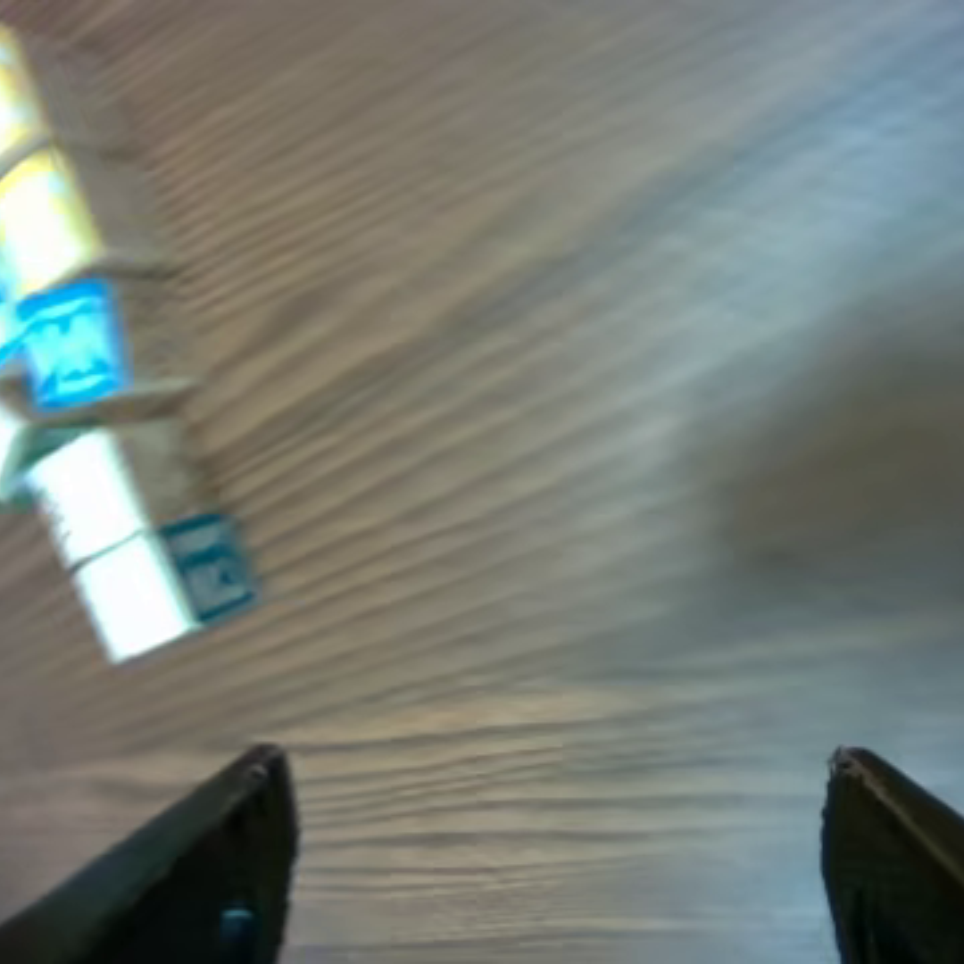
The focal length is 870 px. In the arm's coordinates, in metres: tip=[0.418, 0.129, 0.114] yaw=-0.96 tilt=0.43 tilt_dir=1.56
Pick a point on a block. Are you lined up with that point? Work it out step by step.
Block: pixel (65, 218)
Spot straight below the gripper: (732, 540)
Error right in the image ≈ -0.171 m
Error up in the image ≈ 0.077 m
Image right, in the arm's axes = (cos(yaw), sin(yaw)) = (cos(-0.96), sin(-0.96)) = (0.574, -0.819)
Image up, in the arm's axes = (-sin(yaw), cos(yaw)) = (0.819, 0.574)
Move = error right · image right + error up · image up = -0.171 · (0.574, -0.819) + 0.077 · (0.819, 0.574) = (-0.035, 0.184) m
New position = tip + move = (0.418, 0.129) + (-0.035, 0.184) = (0.383, 0.313) m
Length of the move = √((-0.035)² + 0.184²) = 0.187 m
Lined up (within 0.02 m)? 0.187 ≥ 0.02, so no
